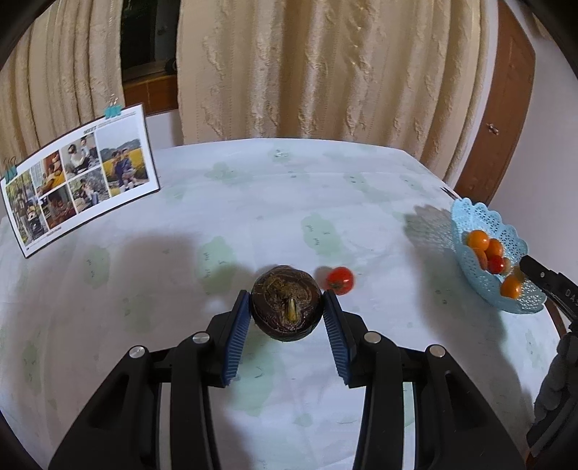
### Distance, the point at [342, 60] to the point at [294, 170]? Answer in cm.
44.9 cm

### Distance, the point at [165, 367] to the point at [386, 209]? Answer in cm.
32.3 cm

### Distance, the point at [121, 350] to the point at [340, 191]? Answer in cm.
33.6 cm

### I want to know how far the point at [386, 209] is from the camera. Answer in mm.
305 mm

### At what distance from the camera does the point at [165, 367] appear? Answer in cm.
6.2 cm

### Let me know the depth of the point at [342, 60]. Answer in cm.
47.8 cm

